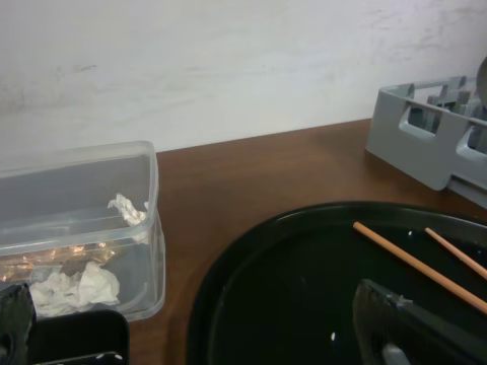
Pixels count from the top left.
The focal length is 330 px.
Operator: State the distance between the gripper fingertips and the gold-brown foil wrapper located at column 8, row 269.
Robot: ~0.283 metres
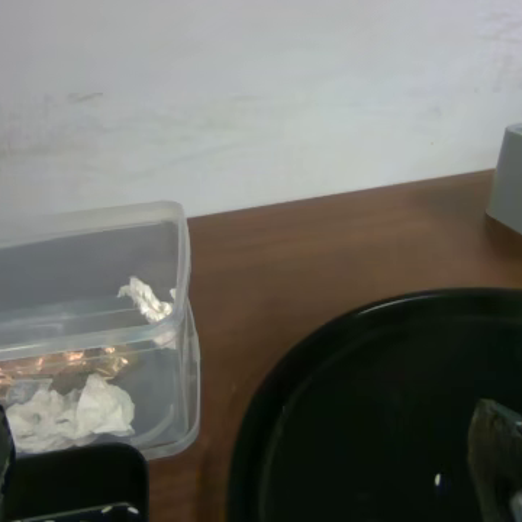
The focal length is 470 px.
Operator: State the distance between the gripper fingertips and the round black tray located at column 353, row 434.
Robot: ~0.230 metres
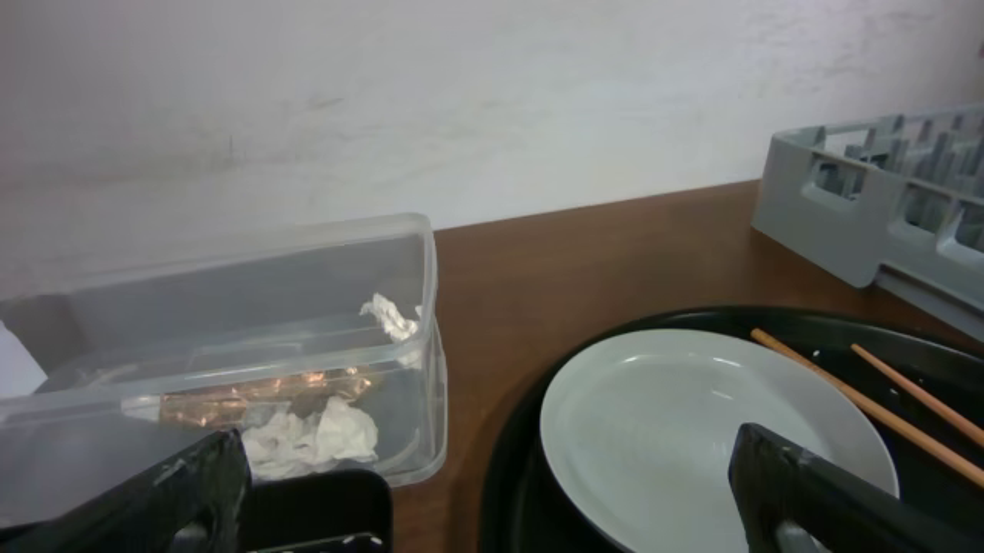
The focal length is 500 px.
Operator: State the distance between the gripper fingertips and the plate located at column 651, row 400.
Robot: ~0.272 metres
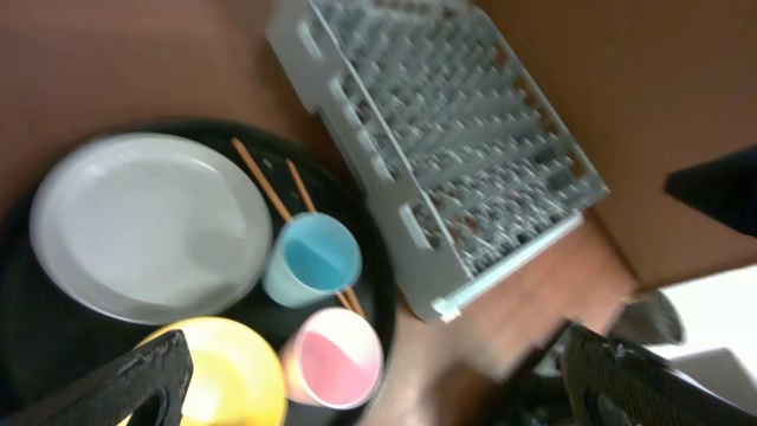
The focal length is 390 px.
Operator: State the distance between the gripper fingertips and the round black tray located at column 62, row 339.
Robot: ~0.313 metres
